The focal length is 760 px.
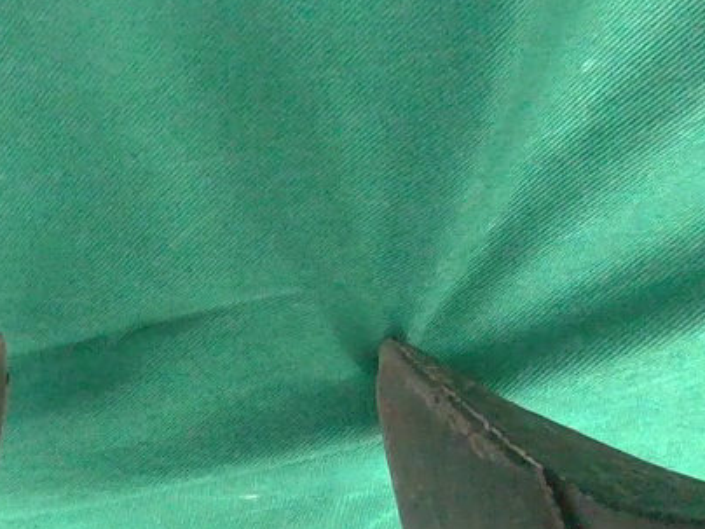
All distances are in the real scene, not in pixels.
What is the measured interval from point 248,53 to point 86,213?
4.3 centimetres

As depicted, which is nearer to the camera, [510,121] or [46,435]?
[510,121]

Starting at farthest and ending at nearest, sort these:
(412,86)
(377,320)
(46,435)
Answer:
(46,435) → (377,320) → (412,86)

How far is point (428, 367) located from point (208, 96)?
0.057 metres

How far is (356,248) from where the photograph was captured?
0.447 feet

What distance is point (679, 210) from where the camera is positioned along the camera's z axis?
0.432 feet

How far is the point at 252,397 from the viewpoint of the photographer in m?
0.159

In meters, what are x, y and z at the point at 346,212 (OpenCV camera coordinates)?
(-0.002, -0.009, 0.132)

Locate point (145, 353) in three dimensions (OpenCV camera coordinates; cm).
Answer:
(-4.3, 1.9, 15.2)

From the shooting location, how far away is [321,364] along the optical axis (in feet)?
0.503

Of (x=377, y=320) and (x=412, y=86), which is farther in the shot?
(x=377, y=320)

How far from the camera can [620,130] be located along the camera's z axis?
0.124 m

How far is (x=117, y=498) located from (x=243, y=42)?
0.397 ft

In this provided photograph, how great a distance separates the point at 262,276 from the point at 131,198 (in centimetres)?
2.8

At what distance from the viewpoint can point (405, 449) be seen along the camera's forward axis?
134 mm

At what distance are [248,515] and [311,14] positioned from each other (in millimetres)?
123

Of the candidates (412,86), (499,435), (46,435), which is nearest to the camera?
(499,435)

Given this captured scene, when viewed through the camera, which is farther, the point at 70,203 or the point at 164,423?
the point at 164,423

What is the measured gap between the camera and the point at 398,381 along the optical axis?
0.453ft

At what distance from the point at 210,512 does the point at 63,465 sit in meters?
0.038

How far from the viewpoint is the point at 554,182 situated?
12.9cm

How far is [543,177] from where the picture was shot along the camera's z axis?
12.9 cm

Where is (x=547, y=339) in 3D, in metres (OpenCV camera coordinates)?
(0.034, 0.014, 0.147)
